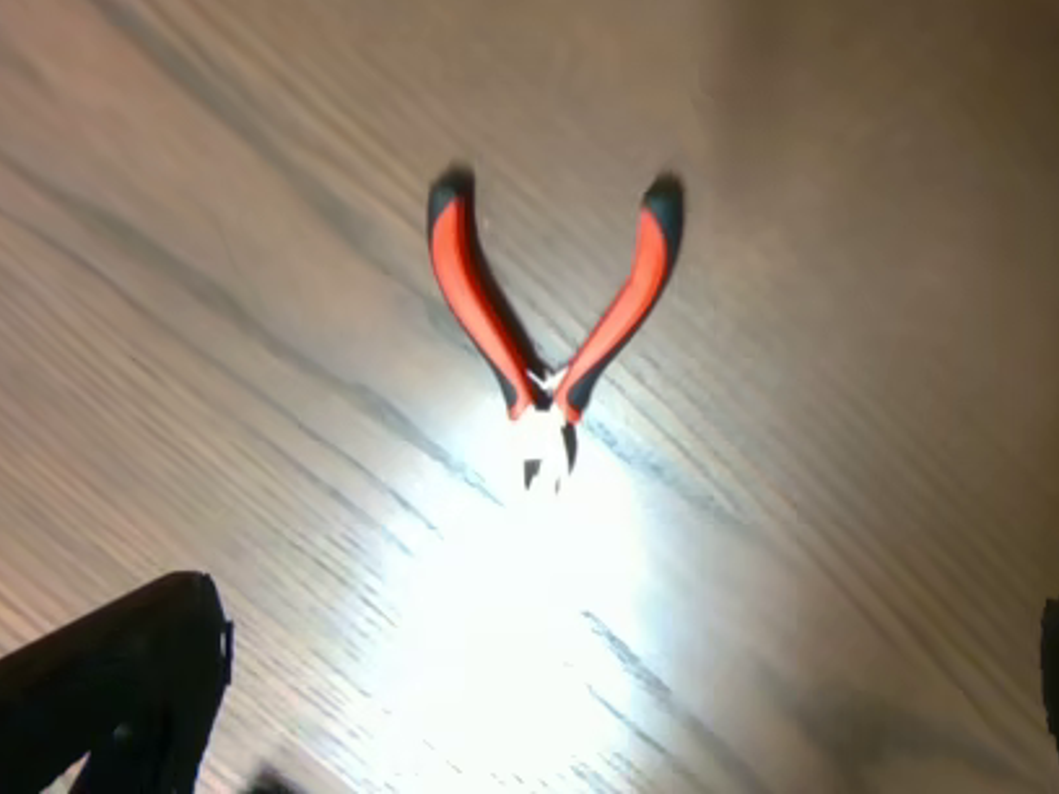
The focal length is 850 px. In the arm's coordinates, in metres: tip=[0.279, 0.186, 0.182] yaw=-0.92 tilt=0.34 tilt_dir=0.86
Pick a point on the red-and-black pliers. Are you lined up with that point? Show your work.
Red-and-black pliers: at (546, 393)
Where the gripper would land: (675, 359)
Error right in the image ~ -0.043 m
Error up in the image ~ -0.012 m
Image right, in the arm's axes = (cos(yaw), sin(yaw)) = (cos(-0.92), sin(-0.92)) = (0.606, -0.796)
Image up, in the arm's axes = (-sin(yaw), cos(yaw)) = (0.796, 0.606)
Move = error right * image right + error up * image up = -0.043 * (0.606, -0.796) + (-0.012) * (0.796, 0.606) = (-0.036, 0.027) m
Goal = tip + move = (0.279, 0.186) + (-0.036, 0.027) = (0.243, 0.213) m
Length of the move = sqrt((-0.036)**2 + 0.027**2) = 0.045 m
Lined up (within 0.02 m)? 0.045 >= 0.02, so no
